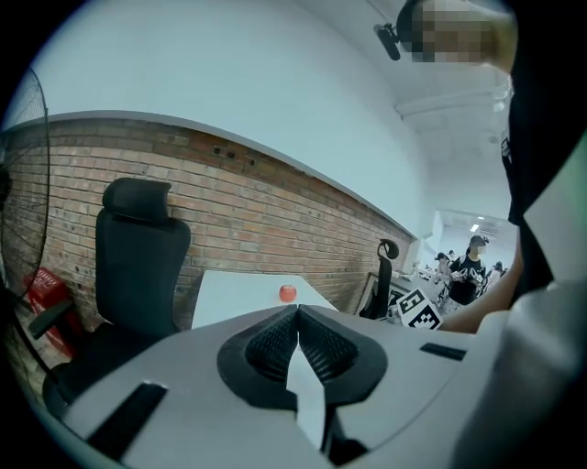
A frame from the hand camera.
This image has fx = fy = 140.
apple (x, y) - (289, 294)
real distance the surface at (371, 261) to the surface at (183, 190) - 1810 millimeters
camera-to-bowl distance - not visible
